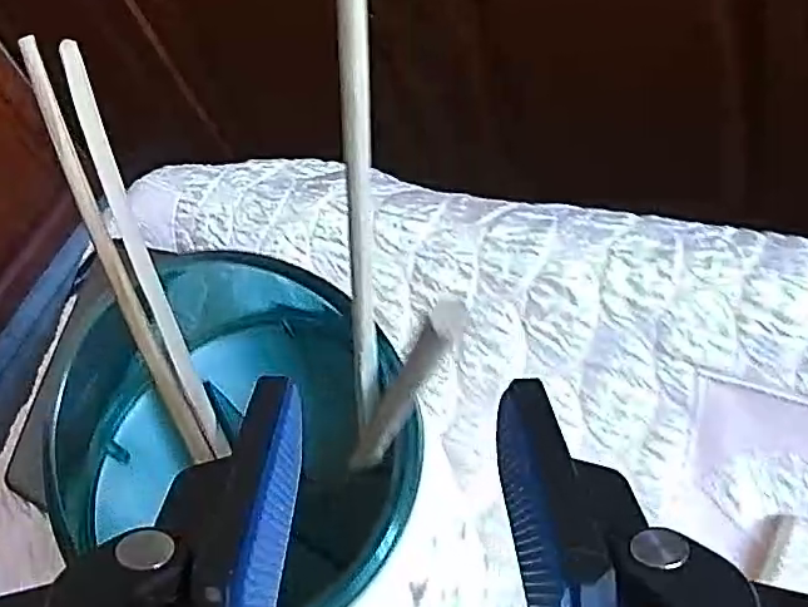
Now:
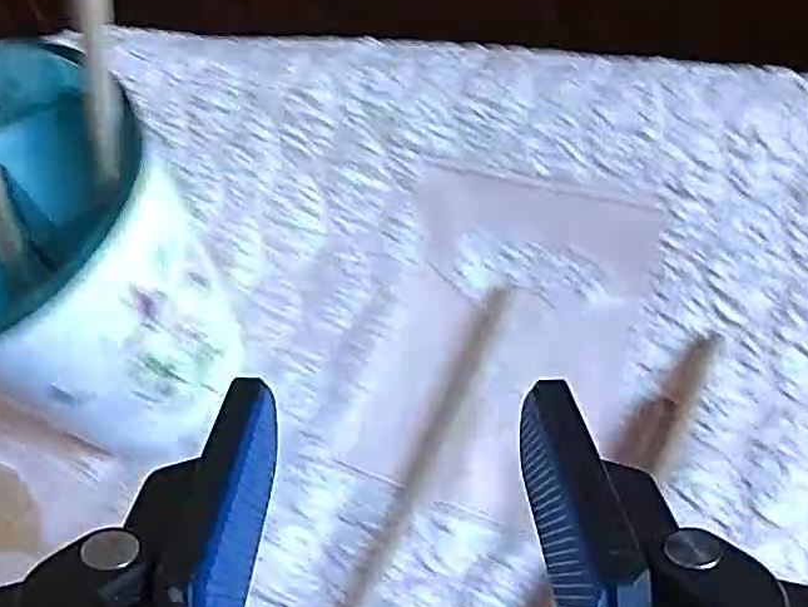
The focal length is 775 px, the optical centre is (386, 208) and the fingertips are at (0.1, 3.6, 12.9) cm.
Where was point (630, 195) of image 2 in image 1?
out of view
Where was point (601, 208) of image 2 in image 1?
out of view
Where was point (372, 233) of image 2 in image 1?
[635, 449]
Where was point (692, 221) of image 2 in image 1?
out of view
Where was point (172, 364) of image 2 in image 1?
out of view
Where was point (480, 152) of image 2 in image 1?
[763, 368]
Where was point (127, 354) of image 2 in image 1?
out of view
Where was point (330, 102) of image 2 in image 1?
[588, 296]
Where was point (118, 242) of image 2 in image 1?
[399, 542]
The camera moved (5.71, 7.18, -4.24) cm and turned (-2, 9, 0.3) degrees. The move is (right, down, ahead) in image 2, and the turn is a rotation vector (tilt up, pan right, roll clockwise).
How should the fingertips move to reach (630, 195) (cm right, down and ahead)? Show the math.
Match in image 1: out of view, so can't triangulate
Depth ≈ 28.8 cm
Right of the camera ≈ 9.4 cm
Down from the camera ≈ -0.5 cm
From the fingertips = (right, down, depth) - fingertips = (9.4, -0.5, 28.8) - (0.1, 3.6, 12.9) = (9.3, -4.1, 15.9) cm
Between the fingers? no
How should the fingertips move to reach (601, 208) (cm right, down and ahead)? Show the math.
Match in image 1: out of view, so can't triangulate
Depth ≈ 29.3 cm
Right of the camera ≈ 8.4 cm
Down from the camera ≈ 0.0 cm
From the fingertips = (right, down, depth) - fingertips = (8.4, 0.0, 29.3) - (0.1, 3.6, 12.9) = (8.3, -3.6, 16.4) cm
Between the fingers? no
